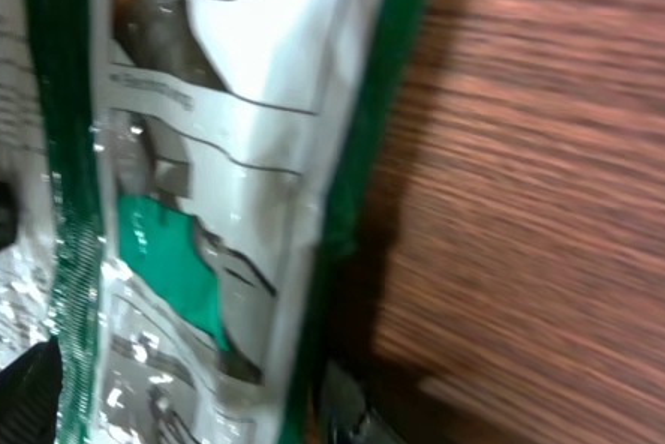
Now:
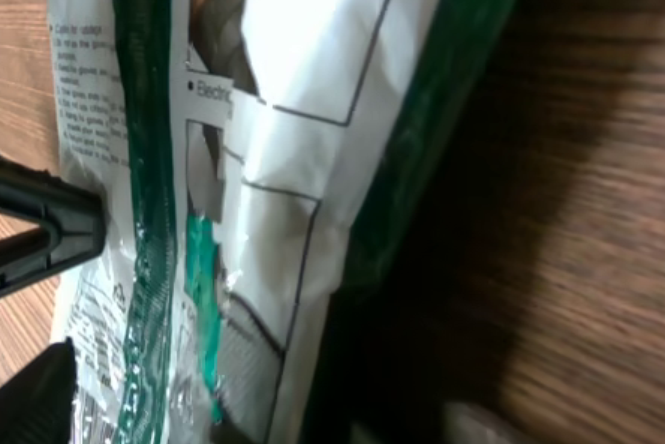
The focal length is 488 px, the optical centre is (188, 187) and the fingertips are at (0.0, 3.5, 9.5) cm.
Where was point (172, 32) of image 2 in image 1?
[91, 28]
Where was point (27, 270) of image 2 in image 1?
out of view
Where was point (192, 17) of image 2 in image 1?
[115, 16]
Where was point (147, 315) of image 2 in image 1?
[71, 293]
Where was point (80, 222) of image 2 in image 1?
out of view
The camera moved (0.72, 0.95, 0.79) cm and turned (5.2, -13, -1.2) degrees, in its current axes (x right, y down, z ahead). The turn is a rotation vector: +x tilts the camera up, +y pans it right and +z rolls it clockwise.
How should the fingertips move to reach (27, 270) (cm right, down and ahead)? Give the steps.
In image 1: out of view, so can't triangulate
Depth ≈ 13.7 cm
Right of the camera = (x − centre x) × depth ÷ focal length = (27 − 188) × 13.7 ÷ 488 = -4.5 cm
Down from the camera = (y − centre y) × depth ÷ focal length = (270 − 187) × 13.7 ÷ 488 = 2.3 cm
From the fingertips = (right, down, depth) − fingertips = (-4.5, 2.3, 13.7) − (0.0, 3.5, 9.5) = (-4.5, -1.2, 4.2) cm
Would closing now pinch that exact spot? no
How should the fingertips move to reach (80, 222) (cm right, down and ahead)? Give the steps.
In image 1: out of view, so can't triangulate
Depth ≈ 13.6 cm
Right of the camera = (x − centre x) × depth ÷ focal length = (80 − 188) × 13.6 ÷ 488 = -3.0 cm
Down from the camera = (y − centre y) × depth ÷ focal length = (222 − 187) × 13.6 ÷ 488 = 1.0 cm
From the fingertips = (right, down, depth) − fingertips = (-3.0, 1.0, 13.6) − (0.0, 3.5, 9.5) = (-3.0, -2.5, 4.1) cm
Would closing now pinch that exact spot? no
